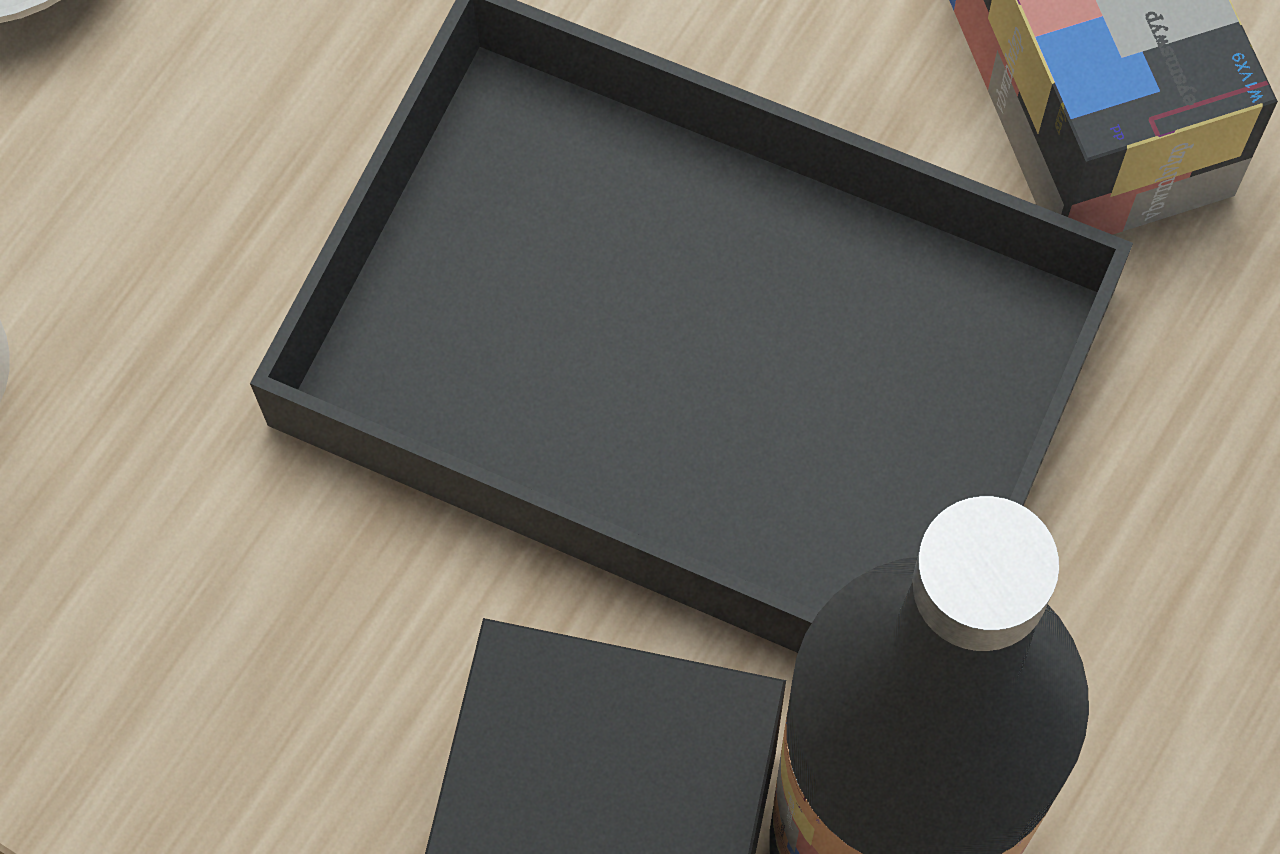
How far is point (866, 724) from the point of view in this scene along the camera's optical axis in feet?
2.11

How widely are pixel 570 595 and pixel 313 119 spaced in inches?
7.89

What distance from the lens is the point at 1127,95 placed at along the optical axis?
86.0cm

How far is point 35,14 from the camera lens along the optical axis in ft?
3.15

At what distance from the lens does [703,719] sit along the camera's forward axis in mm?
768

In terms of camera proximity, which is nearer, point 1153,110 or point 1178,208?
point 1153,110

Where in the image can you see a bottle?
[935,698]

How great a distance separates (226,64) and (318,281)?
11.8 centimetres

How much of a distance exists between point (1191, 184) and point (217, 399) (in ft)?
1.12

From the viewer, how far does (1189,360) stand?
90.6cm

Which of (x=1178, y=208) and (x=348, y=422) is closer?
(x=348, y=422)

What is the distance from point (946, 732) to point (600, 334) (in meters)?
0.31

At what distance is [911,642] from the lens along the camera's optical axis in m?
0.60

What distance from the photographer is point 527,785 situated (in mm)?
762

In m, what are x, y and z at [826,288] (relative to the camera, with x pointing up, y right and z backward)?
(0.048, 0.064, -0.914)

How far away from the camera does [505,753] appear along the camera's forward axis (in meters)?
0.77

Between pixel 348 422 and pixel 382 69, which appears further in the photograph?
pixel 382 69

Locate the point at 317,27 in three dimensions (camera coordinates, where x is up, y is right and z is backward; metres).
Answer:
(0.145, -0.117, -0.956)
